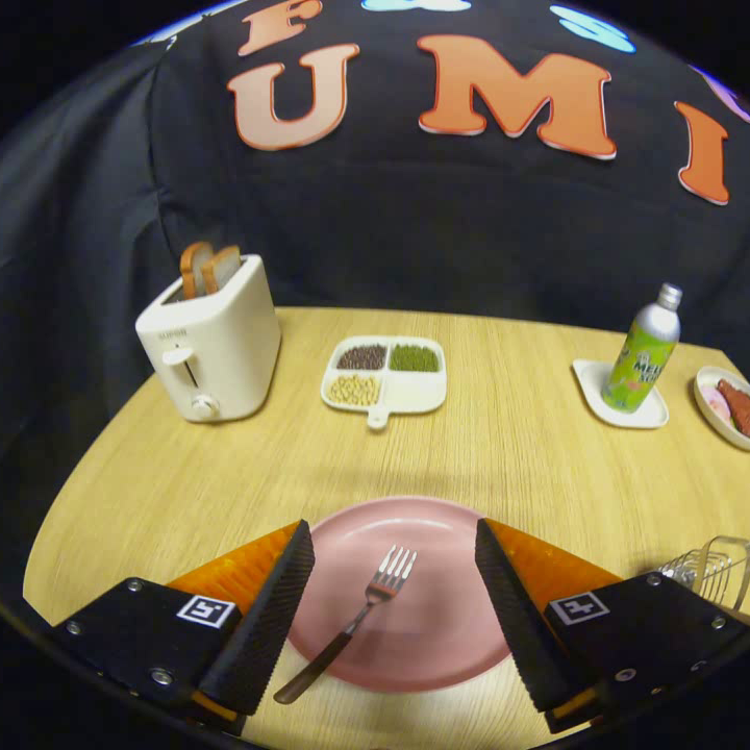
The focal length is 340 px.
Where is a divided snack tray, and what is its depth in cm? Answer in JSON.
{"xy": [411, 392], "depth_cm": 42.7}
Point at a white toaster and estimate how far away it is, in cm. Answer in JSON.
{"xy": [207, 336], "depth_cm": 30.8}
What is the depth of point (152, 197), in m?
0.545
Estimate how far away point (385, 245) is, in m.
0.627
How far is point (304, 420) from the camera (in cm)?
40.4
